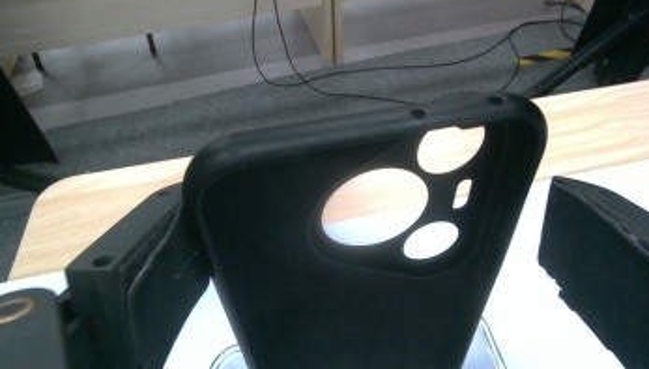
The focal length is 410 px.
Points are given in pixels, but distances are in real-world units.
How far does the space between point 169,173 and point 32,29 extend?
1.164m

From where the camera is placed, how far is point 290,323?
0.098 meters

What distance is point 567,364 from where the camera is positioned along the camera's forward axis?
20.4cm

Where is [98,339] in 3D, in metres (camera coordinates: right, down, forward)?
(-0.036, 0.025, 0.067)

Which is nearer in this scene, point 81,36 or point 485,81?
point 81,36

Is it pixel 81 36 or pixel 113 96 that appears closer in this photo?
pixel 81 36

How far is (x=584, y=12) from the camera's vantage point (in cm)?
174.8

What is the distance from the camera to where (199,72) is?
1.590 meters

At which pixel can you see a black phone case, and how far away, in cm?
(361,266), 9.5 cm

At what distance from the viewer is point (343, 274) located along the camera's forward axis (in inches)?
3.70

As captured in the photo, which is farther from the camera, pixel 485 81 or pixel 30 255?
pixel 485 81

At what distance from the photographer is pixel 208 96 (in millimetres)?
1501

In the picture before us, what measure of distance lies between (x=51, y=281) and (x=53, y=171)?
124.4 cm

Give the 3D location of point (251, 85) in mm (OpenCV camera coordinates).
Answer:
(-275, -375, 1532)

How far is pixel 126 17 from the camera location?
1194 mm

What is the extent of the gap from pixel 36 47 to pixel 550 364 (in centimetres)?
146.2

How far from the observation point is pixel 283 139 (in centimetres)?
6.9

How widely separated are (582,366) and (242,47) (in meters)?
1.681
